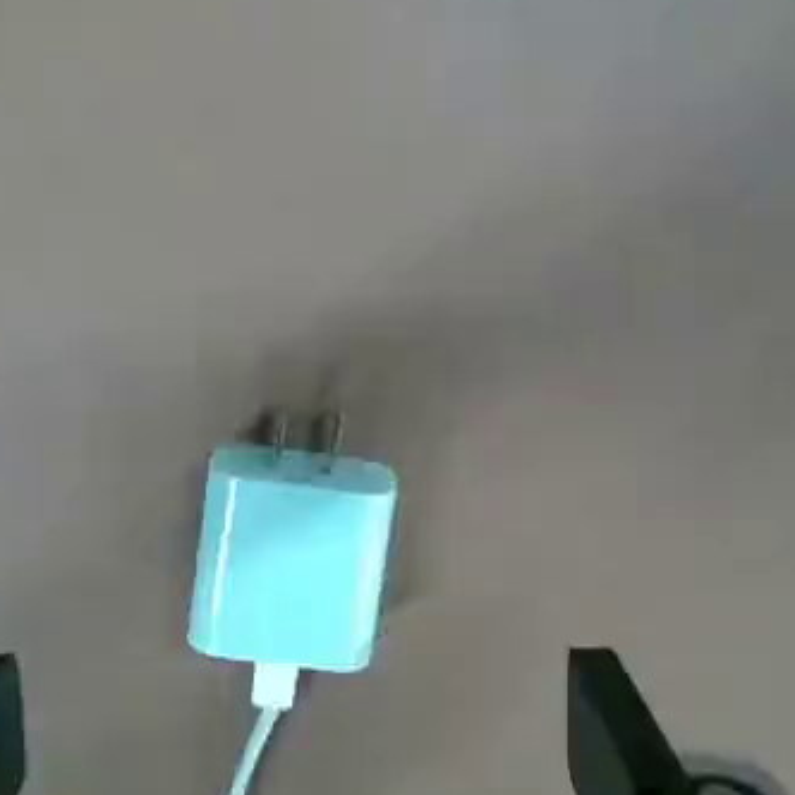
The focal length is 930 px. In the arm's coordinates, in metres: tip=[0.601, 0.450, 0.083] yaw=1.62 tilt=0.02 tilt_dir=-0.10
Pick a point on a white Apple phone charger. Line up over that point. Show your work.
White Apple phone charger: at (295, 554)
Going straight down, the gripper lands at: (315, 549)
Offset right in the image ≈ -0.004 m
Offset up in the image ≈ -0.001 m
Image right, in the arm's axes = (cos(yaw), sin(yaw)) = (cos(1.62), sin(1.62)) = (-0.049, 0.999)
Image up, in the arm's axes = (-sin(yaw), cos(yaw)) = (-0.999, -0.049)
Move = offset right × image right + offset up × image up = -0.004 × (-0.049, 0.999) + (-0.001) × (-0.999, -0.049) = (0.001, -0.004) m
Goal = tip + move = (0.601, 0.450) + (0.001, -0.004) = (0.602, 0.446) m
Distance to move = √(0.001² + (-0.004)²) = 0.004 m
Lined up already (within 0.02 m)? 0.004 < 0.02, so yes
